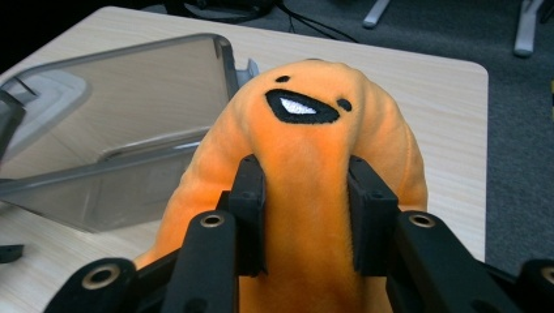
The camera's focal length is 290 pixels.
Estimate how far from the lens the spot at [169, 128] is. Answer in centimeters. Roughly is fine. 39 centimeters
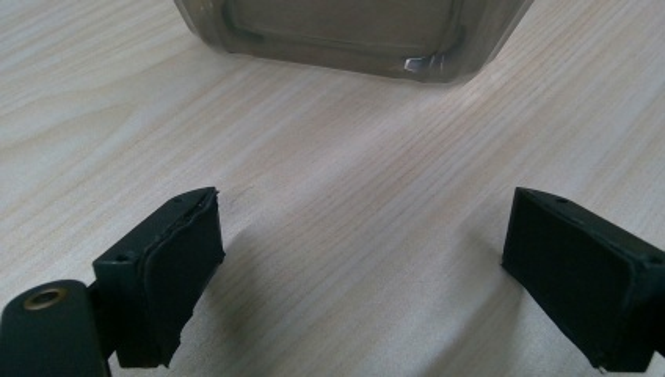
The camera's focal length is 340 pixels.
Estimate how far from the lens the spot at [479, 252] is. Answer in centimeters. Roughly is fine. 10 centimeters
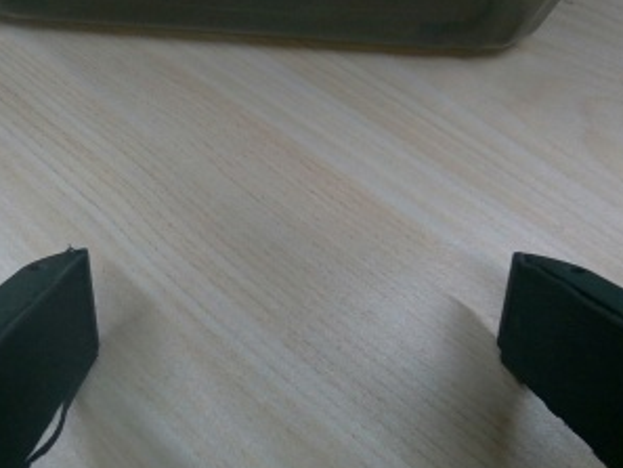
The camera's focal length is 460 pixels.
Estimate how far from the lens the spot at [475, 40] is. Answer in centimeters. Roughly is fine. 15 centimeters
